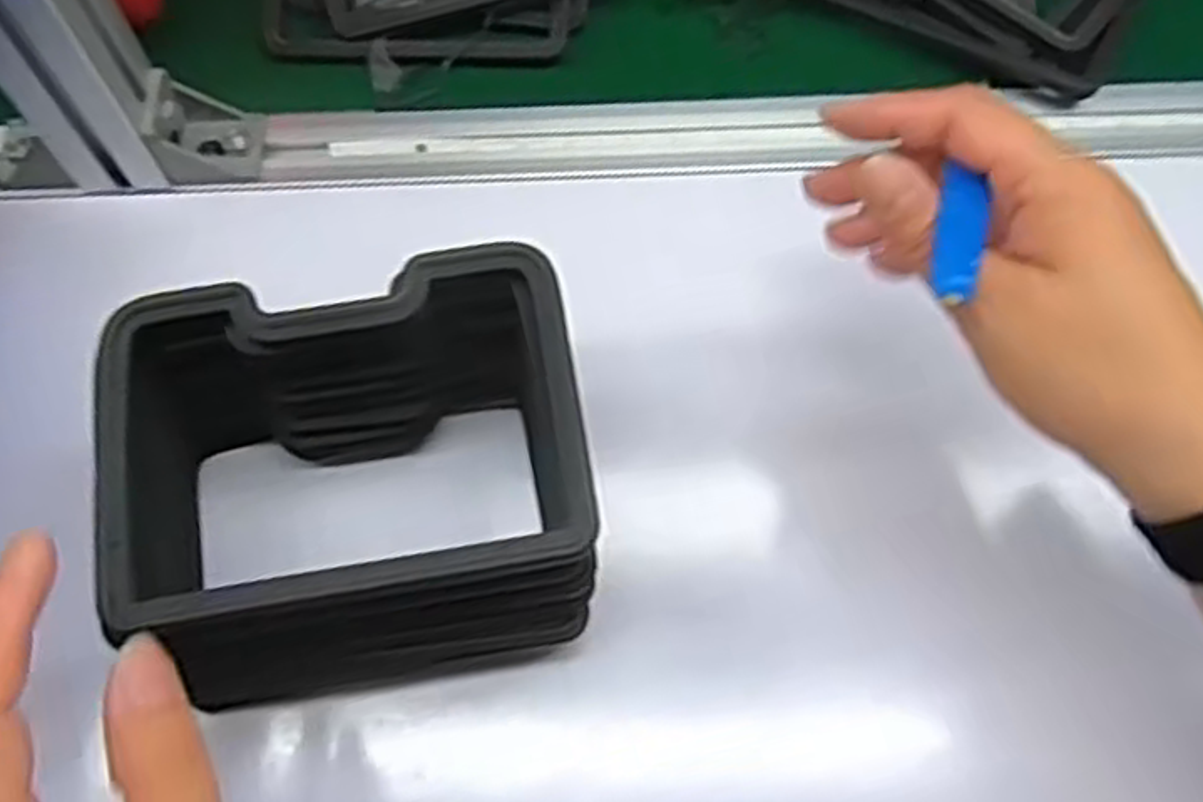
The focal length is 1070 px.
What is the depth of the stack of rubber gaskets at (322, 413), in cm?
36.9
